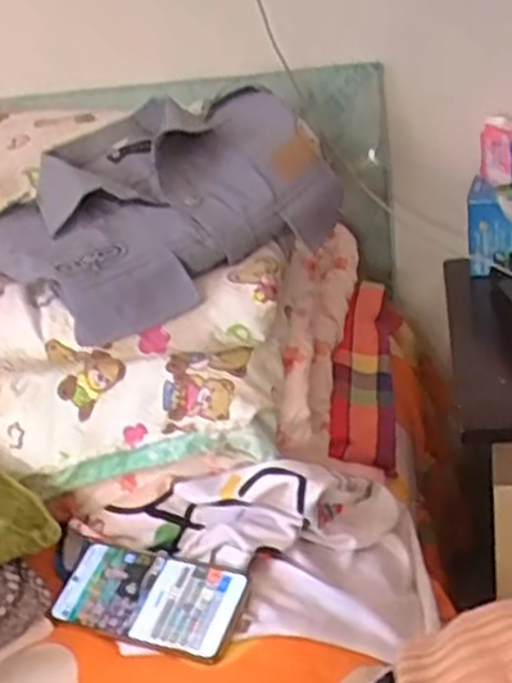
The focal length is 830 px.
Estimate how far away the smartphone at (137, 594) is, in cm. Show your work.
Edge pixels: (66, 579), (235, 619)
Real span across the line of sight ≈ 14.5 cm
Apparent span = sqrt((235 - 66)^2 + (619 - 579)^2) = 174 px
Depth = focal length * real span / apparent span = 830 * 14.5 / 174 = 69.2 cm
